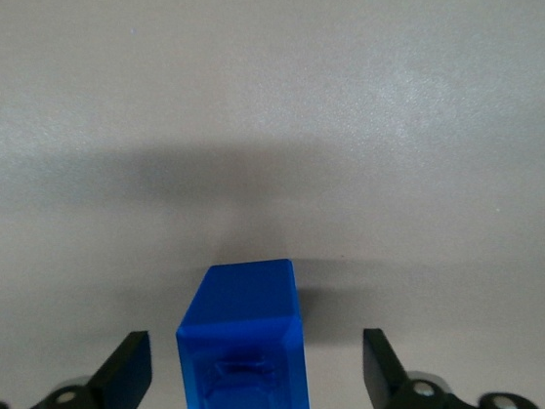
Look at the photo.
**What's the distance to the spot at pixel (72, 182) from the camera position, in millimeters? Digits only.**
202

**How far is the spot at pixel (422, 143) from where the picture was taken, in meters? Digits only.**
0.189

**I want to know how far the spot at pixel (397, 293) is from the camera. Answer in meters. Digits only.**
0.203

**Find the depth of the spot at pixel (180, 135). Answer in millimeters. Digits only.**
194

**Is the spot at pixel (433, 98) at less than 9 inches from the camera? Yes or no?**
Yes

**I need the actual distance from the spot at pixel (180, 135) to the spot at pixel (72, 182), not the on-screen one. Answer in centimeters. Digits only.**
6.4

